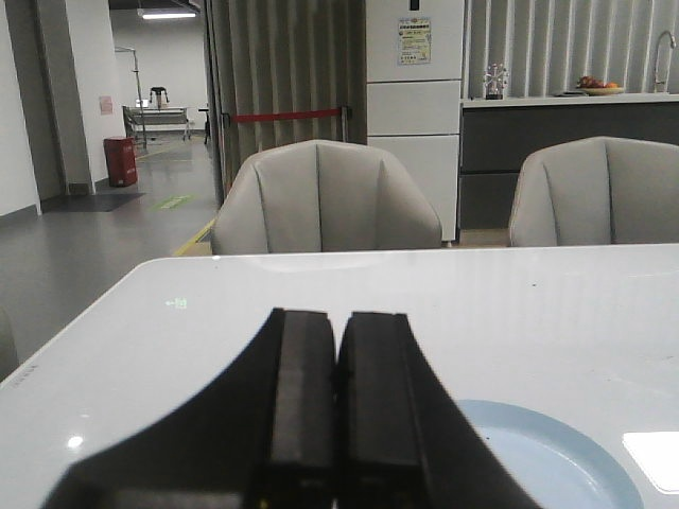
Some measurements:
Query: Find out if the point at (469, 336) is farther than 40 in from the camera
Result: no
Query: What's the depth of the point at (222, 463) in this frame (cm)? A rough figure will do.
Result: Somewhere near 7 cm.
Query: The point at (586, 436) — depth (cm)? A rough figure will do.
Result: 42 cm or so.
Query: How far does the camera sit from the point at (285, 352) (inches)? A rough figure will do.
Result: Roughly 4 in.
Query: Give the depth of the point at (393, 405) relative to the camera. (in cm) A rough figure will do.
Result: Around 8 cm.
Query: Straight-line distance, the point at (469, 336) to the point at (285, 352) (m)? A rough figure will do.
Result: It's about 0.53 m.
